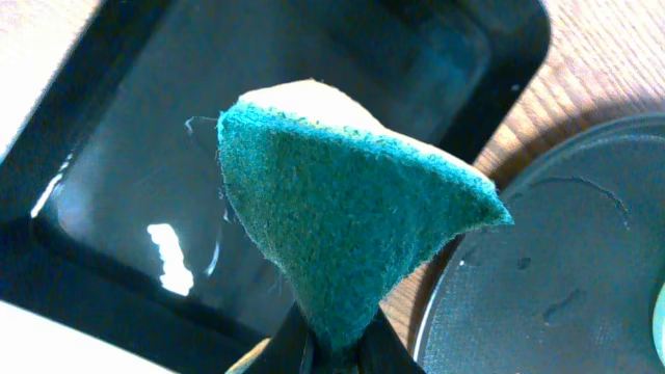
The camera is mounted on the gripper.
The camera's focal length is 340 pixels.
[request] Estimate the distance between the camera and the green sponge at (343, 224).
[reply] 64 mm
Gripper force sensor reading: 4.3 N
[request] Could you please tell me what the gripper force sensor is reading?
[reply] The gripper force sensor is reading 4.3 N.
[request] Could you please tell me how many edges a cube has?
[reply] Twelve edges
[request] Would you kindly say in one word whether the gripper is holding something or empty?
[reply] Holding
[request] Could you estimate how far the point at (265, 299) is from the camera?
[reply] 221 mm
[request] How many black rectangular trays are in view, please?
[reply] One tray
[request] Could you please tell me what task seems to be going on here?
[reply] Moving or wiping with a soft item
